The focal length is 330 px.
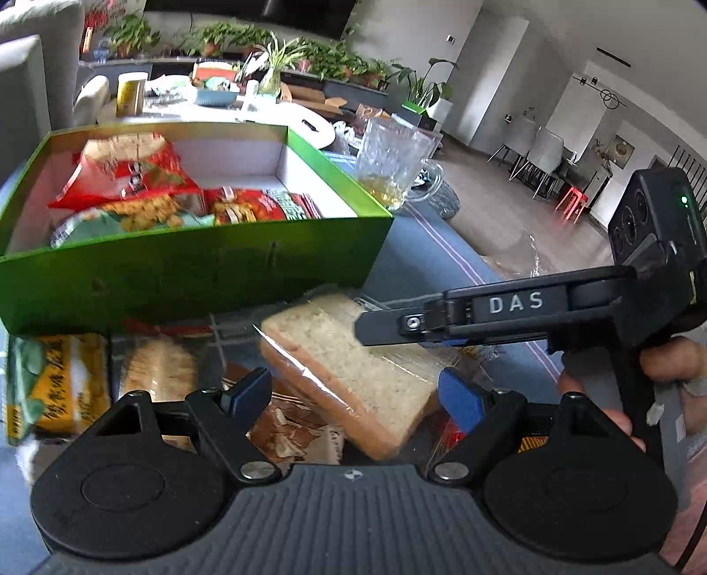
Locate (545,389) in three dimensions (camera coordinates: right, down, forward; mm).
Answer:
(175, 84, 257)

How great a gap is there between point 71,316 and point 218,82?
107.1cm

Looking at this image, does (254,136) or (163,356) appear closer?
(163,356)

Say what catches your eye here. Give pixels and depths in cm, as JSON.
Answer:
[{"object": "wrapped bread slice", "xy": [349, 367], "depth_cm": 14.6}, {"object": "green box", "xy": [186, 274], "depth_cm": 17.0}]

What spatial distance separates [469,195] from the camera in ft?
8.40

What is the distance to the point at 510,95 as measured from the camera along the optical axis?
3.46 metres

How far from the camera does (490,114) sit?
357.9cm

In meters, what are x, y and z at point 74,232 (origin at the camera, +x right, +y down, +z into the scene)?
(-0.173, -0.040, 0.149)

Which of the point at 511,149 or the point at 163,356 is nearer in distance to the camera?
the point at 163,356

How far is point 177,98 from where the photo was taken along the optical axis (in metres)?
0.78

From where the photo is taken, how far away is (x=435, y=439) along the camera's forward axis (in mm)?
184

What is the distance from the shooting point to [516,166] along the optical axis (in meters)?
3.83

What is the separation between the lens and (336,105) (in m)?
2.15

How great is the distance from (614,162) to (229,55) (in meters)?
5.87

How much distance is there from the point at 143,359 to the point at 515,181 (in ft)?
15.21

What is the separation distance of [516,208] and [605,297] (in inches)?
131.99

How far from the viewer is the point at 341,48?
2164 millimetres

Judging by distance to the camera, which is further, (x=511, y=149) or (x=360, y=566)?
(x=511, y=149)
